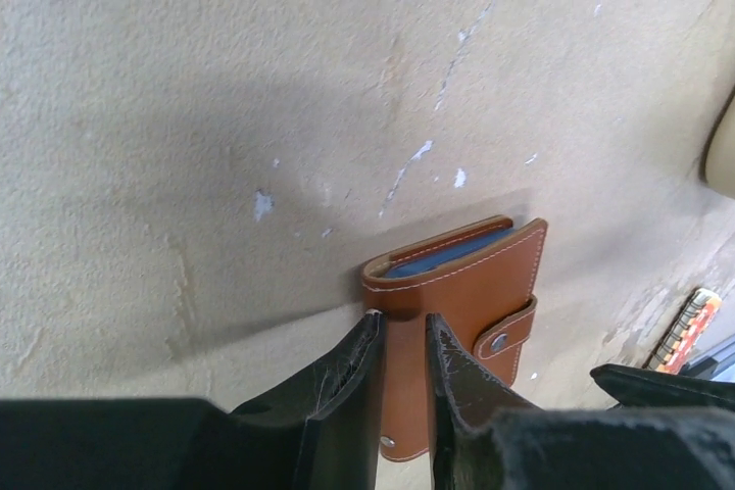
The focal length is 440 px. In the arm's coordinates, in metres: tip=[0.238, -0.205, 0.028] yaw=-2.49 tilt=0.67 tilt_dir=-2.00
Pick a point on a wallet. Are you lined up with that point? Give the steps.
Wallet: at (458, 276)
Spot straight below the gripper: (399, 318)
Offset right in the picture ≈ 0.024 m
Offset up in the picture ≈ 0.010 m
Picture right, in the arm's axes = (cos(yaw), sin(yaw)) = (cos(-2.49), sin(-2.49)) = (-0.795, -0.606)
Picture up, in the arm's axes = (-sin(yaw), cos(yaw)) = (0.606, -0.795)
Move = offset right × picture right + offset up × picture up = 0.024 × (-0.795, -0.606) + 0.010 × (0.606, -0.795) = (-0.013, -0.022) m
Goal = tip + move = (0.238, -0.205) + (-0.013, -0.022) = (0.225, -0.227) m
Length of the move = √((-0.013)² + (-0.022)²) = 0.026 m
Lined up (within 0.02 m)? 0.026 ≥ 0.02, so no
